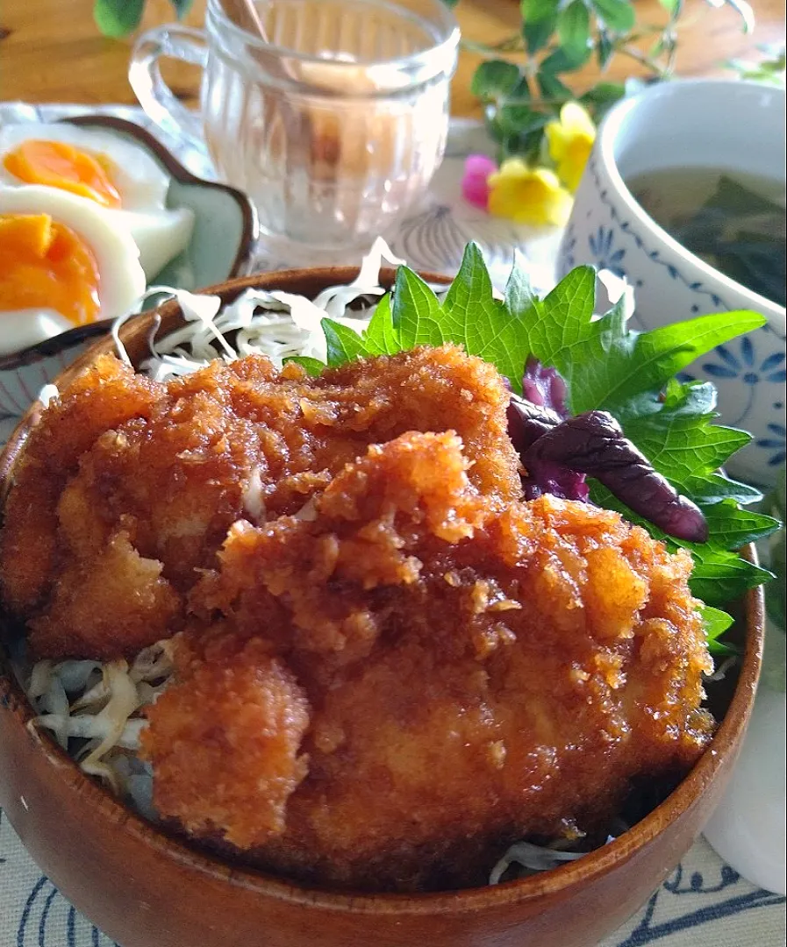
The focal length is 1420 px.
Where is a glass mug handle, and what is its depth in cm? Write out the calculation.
Location: (155, 82)
Edge pixels: (162, 26), (172, 134)
Span in pixels = sqrt((172 - 162)**2 + (134 - 26)**2) = 108 px
Real span ~ 3.0 cm
Distance from the camera = focal length * real span / span in pixels = 1420 * 3.0 / 108 = 39.4 cm
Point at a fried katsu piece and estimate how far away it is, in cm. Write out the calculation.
Location: (422, 678)
Edge pixels: (143, 740), (697, 616)
Span in pixels = sqrt((697 - 143)**2 + (740 - 616)**2) = 568 px
Real span ~ 8.3 cm
Distance from the camera = focal length * real span / span in pixels = 1420 * 8.3 / 568 = 20.8 cm
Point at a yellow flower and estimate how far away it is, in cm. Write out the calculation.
Location: (571, 143)
Edge pixels: (569, 189), (573, 103)
Span in pixels = sqrt((573 - 569)**2 + (189 - 103)**2) = 86 px
Real span ~ 2.4 cm
Distance from the camera = focal length * real span / span in pixels = 1420 * 2.4 / 86 = 39.6 cm
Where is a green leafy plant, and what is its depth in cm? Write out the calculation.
Location: (597, 383)
Edge pixels: (404, 267), (775, 520)
Span in pixels = sqrt((775 - 404)**2 + (520 - 267)**2) = 449 px
Real span ~ 8.6 cm
Distance from the camera = focal length * real span / span in pixels = 1420 * 8.6 / 449 = 27.2 cm
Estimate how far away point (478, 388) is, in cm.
23.1
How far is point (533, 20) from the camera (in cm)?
41.1
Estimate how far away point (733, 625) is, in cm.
24.4
